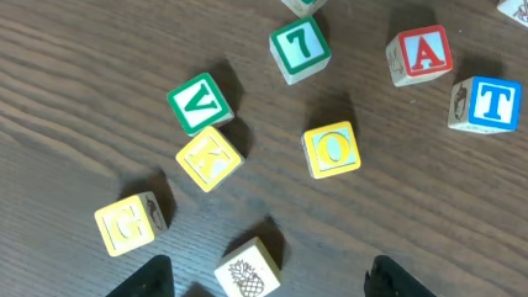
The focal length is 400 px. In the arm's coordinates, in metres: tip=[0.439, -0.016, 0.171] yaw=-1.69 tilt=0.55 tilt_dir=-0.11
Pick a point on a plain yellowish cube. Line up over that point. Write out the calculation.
Plain yellowish cube: pixel (131, 222)
Where the gripper would land: (265, 211)
Gap right in the picture ≈ -0.082 m
Gap up in the picture ≈ -0.006 m
Picture right, in the arm's axes = (cos(yaw), sin(yaw)) = (cos(-1.69), sin(-1.69)) = (-0.119, -0.993)
Picture up, in the arm's axes = (-sin(yaw), cos(yaw)) = (0.993, -0.119)
Move = gap right × picture right + gap up × picture up = -0.082 × (-0.119, -0.993) + (-0.006) × (0.993, -0.119) = (0.004, 0.082) m
New position = tip + move = (0.439, -0.016) + (0.004, 0.082) = (0.443, 0.066) m
Length of the move = √(0.004² + 0.082²) = 0.082 m
Lined up before the move (within 0.02 m)? 0.082 ≥ 0.02, so no
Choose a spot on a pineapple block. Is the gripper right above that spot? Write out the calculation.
Pineapple block: pixel (246, 272)
Where the gripper would land: (265, 211)
Gap right in the picture ≈ -0.011 m
Gap up in the picture ≈ -0.035 m
Picture right, in the arm's axes = (cos(yaw), sin(yaw)) = (cos(-1.69), sin(-1.69)) = (-0.119, -0.993)
Picture up, in the arm's axes = (-sin(yaw), cos(yaw)) = (0.993, -0.119)
Move = gap right × picture right + gap up × picture up = -0.011 × (-0.119, -0.993) + (-0.035) × (0.993, -0.119) = (-0.033, 0.015) m
New position = tip + move = (0.439, -0.016) + (-0.033, 0.015) = (0.406, -0.001) m
Length of the move = √((-0.033)² + 0.015²) = 0.036 m
Lined up (within 0.02 m)? 0.036 ≥ 0.02, so no
